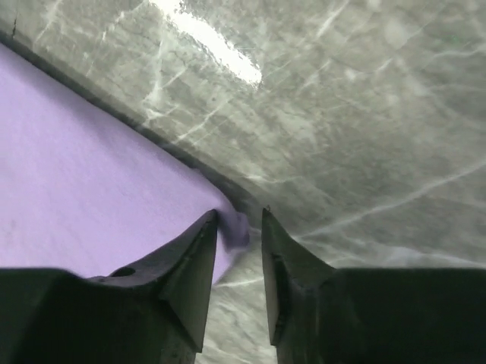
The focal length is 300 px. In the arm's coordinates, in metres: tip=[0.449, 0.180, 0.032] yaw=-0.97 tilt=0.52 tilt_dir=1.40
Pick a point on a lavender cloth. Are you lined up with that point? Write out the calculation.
Lavender cloth: pixel (93, 196)
Where the gripper would land: (248, 203)
Error right in the image ≈ -0.101 m
Error up in the image ≈ -0.012 m, ignoring height (the point only appears above the landing spot because of the viewpoint)
Image right, in the arm's axes = (cos(yaw), sin(yaw)) = (cos(-0.97), sin(-0.97)) = (0.565, -0.825)
Image up, in the arm's axes = (-sin(yaw), cos(yaw)) = (0.825, 0.565)
Move = error right · image right + error up · image up = -0.101 · (0.565, -0.825) + (-0.012) · (0.825, 0.565) = (-0.067, 0.077) m
Target = tip + move = (0.449, 0.180) + (-0.067, 0.077) = (0.382, 0.257) m
Length of the move = √((-0.067)² + 0.077²) = 0.102 m
Lined up (within 0.02 m)? 0.102 ≥ 0.02, so no
